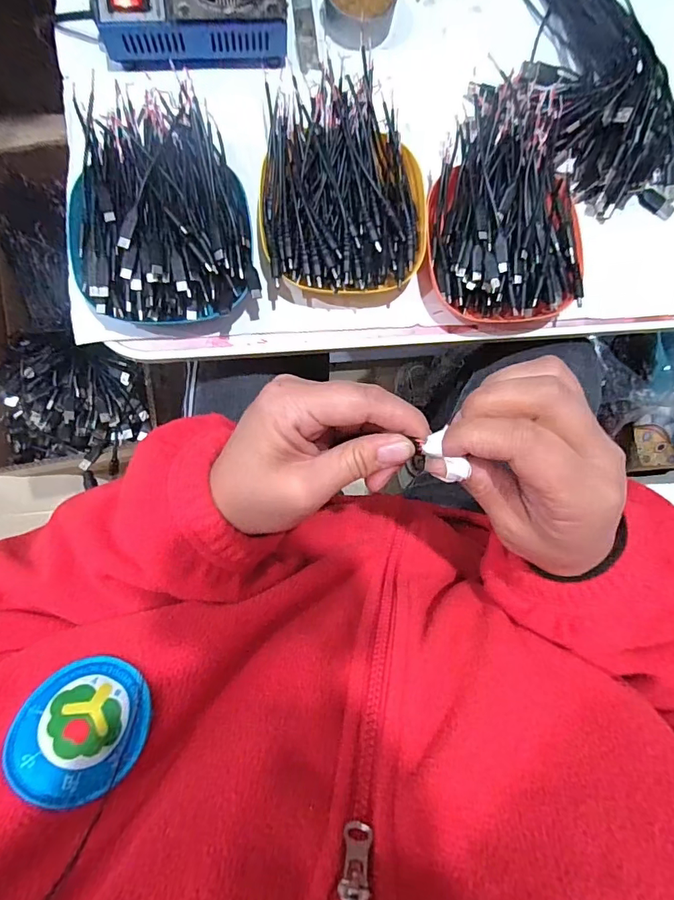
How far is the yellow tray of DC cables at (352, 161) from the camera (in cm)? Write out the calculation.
Edge pixels: (363, 51), (363, 296)
Actual size: about 20.4 cm
Size in the image = 296 - 51 = 245 px
Focal length: about 460 px
Distance = focal length * actual size / size in the image = 460 * 20.4 / 245 = 38.3 cm
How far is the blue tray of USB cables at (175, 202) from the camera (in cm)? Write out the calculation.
Edge pixels: (181, 81), (181, 324)
Actual size: about 19.5 cm
Size in the image = 324 - 81 = 243 px
Distance = focal length * actual size / size in the image = 460 * 19.5 / 243 = 36.9 cm
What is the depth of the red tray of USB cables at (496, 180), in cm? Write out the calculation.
Edge pixels: (499, 71), (540, 325)
Actual size: about 22.2 cm
Size in the image = sqrt((540 - 499)^2 + (325 - 71)^2) = 257 px
Distance = focal length * actual size / size in the image = 460 * 22.2 / 257 = 39.7 cm
